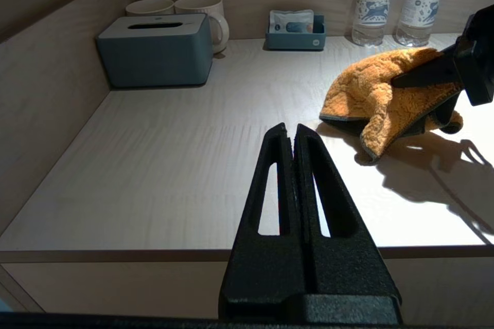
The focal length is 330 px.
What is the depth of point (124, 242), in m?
0.32
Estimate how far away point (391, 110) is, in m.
0.38
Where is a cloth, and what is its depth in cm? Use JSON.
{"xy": [383, 93], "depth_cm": 37.8}
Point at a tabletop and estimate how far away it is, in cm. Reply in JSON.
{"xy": [162, 164], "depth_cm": 41.2}
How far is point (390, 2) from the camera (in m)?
0.65
